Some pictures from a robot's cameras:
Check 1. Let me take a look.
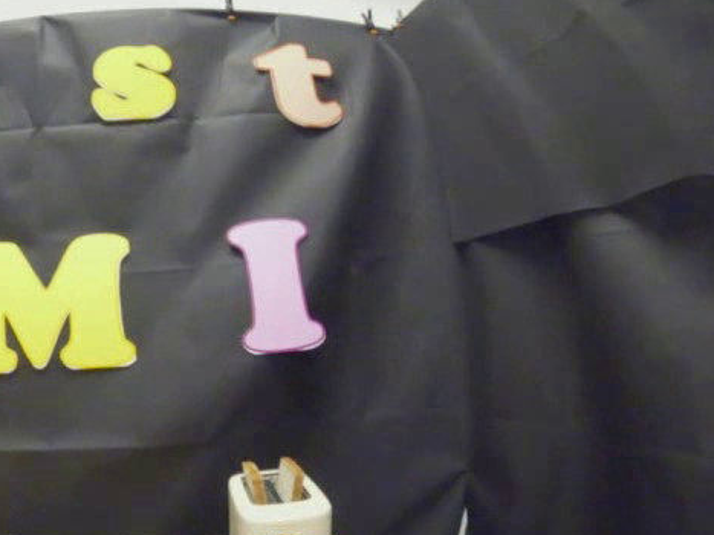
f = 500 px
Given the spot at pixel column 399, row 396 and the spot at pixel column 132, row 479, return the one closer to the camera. the spot at pixel column 132, row 479
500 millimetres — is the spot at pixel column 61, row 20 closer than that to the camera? no
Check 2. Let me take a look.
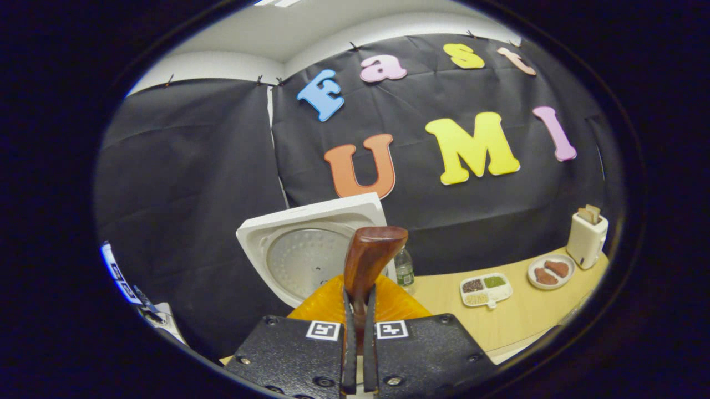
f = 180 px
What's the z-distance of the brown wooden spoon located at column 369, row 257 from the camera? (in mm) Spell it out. ninety-one millimetres
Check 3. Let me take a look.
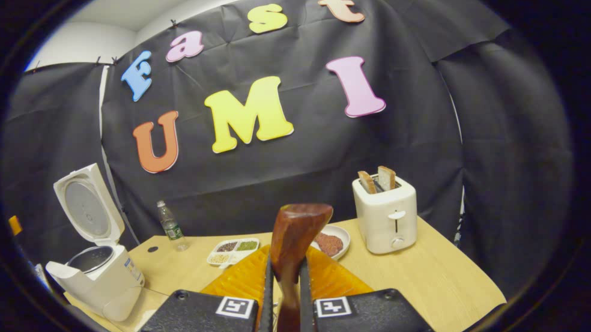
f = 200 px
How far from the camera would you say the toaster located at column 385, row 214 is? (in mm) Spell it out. three hundred forty-eight millimetres
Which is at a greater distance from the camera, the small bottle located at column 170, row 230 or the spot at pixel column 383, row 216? the small bottle located at column 170, row 230
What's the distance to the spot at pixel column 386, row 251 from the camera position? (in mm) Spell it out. three hundred sixty millimetres
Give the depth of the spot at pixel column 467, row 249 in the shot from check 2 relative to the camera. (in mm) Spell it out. five hundred eighty-six millimetres
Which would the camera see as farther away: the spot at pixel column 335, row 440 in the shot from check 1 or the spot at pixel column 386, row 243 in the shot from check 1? the spot at pixel column 386, row 243 in the shot from check 1
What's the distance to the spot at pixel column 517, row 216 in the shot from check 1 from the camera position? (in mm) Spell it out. one thousand sixteen millimetres
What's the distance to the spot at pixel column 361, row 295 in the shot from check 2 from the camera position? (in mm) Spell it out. one hundred four millimetres
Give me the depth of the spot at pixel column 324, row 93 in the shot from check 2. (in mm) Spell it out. seven hundred twenty-nine millimetres
